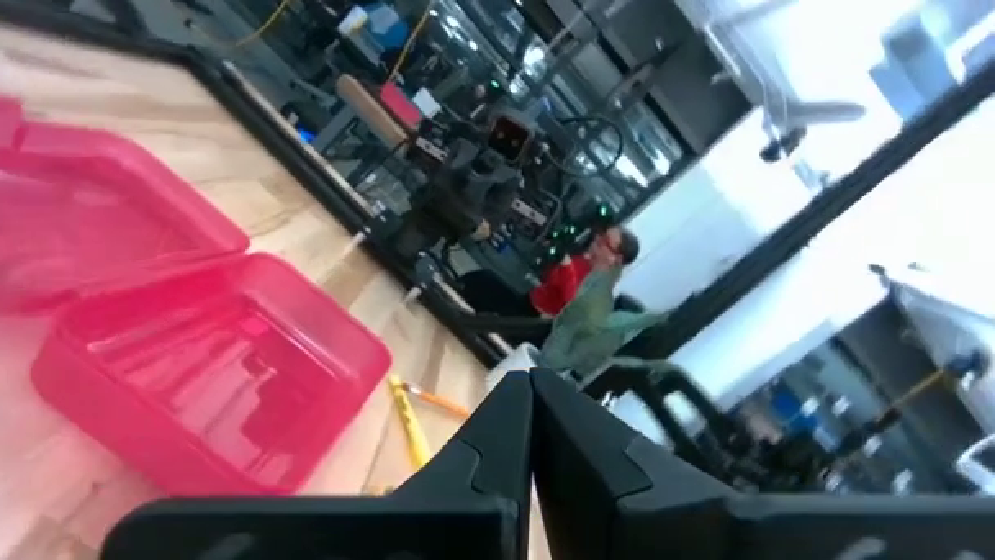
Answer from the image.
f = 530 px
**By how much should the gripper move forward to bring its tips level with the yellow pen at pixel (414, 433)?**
It's 12.1 in.

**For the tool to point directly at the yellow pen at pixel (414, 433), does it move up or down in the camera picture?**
Camera frame says down.

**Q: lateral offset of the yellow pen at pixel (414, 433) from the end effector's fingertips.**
Best guess: 2.6 in to the left.

